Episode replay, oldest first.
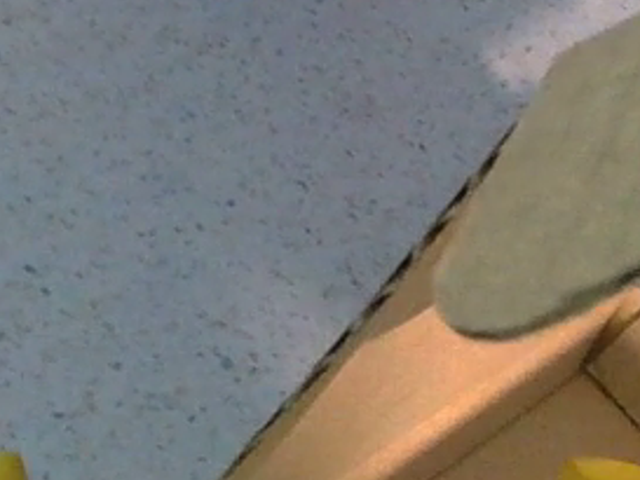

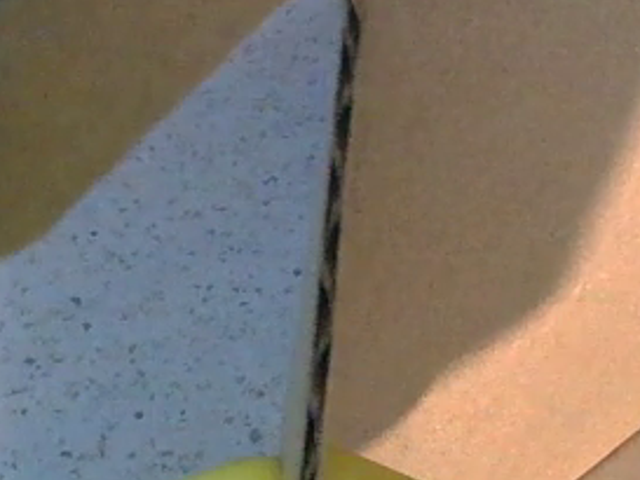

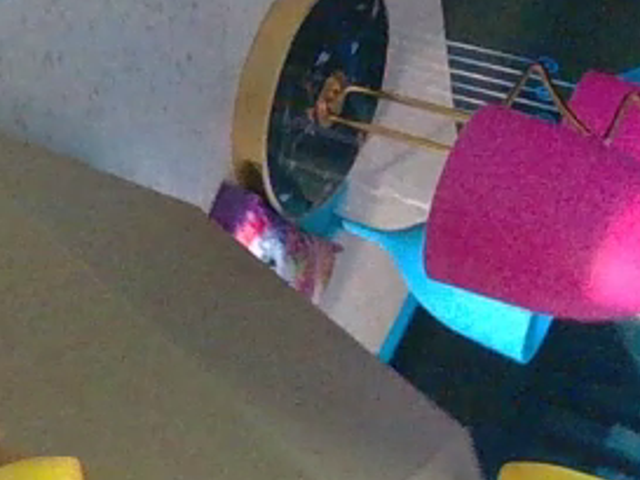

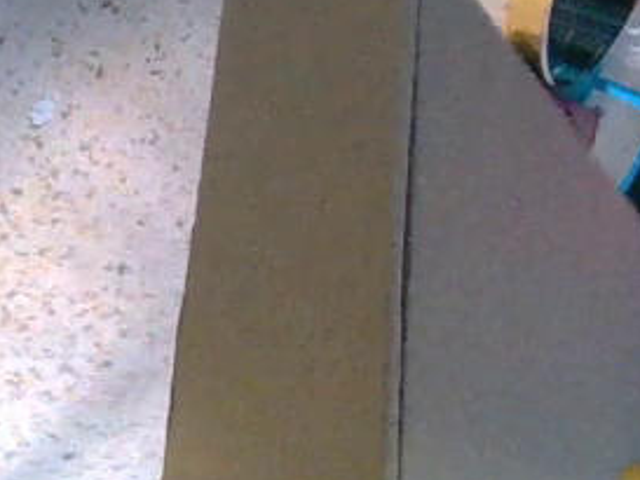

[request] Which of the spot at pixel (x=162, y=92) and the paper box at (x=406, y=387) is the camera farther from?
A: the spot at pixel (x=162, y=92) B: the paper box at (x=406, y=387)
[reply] A
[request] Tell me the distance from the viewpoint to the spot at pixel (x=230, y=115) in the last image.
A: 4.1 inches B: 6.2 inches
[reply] B
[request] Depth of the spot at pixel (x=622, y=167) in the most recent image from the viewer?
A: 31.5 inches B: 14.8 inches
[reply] A
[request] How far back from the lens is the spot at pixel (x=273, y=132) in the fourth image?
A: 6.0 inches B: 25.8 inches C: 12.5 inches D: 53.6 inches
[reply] A
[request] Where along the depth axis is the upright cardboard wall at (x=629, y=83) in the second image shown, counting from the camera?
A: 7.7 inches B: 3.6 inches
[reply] B
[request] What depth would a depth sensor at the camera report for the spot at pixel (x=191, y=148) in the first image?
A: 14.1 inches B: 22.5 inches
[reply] A
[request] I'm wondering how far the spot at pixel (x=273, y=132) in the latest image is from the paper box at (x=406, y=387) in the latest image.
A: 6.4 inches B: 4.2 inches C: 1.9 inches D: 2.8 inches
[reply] C
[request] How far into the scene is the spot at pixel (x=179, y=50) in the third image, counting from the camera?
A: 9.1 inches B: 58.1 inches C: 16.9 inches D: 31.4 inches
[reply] C
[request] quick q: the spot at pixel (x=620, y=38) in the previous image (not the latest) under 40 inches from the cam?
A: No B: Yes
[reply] B
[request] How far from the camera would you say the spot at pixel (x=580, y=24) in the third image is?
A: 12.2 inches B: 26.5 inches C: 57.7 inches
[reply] B
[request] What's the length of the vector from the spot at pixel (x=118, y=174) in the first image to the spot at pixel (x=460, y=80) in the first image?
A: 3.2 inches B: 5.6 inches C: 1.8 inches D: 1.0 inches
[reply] B
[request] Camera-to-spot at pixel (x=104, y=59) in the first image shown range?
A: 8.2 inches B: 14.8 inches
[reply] B
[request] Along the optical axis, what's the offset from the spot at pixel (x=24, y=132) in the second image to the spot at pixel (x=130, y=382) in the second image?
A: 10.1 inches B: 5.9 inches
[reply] A
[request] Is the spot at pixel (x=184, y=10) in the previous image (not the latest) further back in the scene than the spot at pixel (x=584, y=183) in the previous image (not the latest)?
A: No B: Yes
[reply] B
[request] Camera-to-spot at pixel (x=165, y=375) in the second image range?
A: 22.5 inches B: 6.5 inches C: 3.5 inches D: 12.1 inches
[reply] D
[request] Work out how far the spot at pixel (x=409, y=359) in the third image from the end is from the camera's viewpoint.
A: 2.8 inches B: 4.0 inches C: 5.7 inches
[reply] B
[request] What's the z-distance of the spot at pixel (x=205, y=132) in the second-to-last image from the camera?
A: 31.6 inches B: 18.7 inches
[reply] B
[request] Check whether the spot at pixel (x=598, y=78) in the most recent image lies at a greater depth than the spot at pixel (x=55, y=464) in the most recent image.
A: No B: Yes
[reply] B
